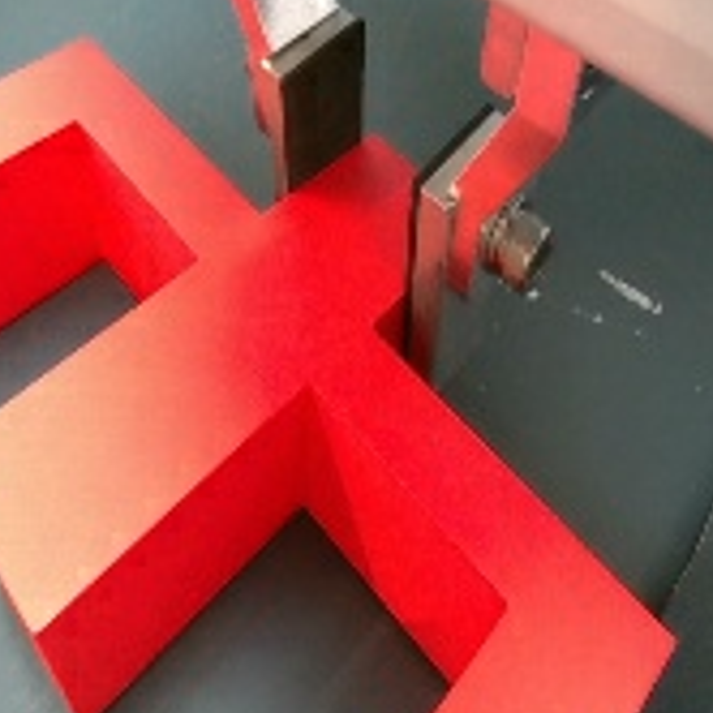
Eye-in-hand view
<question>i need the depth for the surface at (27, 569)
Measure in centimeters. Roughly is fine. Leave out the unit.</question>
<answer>11</answer>
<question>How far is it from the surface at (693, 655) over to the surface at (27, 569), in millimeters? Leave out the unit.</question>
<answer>115</answer>
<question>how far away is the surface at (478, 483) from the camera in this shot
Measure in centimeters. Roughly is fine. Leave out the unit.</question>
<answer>12</answer>
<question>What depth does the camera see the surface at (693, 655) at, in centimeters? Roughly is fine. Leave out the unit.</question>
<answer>12</answer>
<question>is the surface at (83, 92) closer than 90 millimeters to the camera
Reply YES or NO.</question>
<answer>NO</answer>
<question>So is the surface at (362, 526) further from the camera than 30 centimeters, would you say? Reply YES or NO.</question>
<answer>NO</answer>
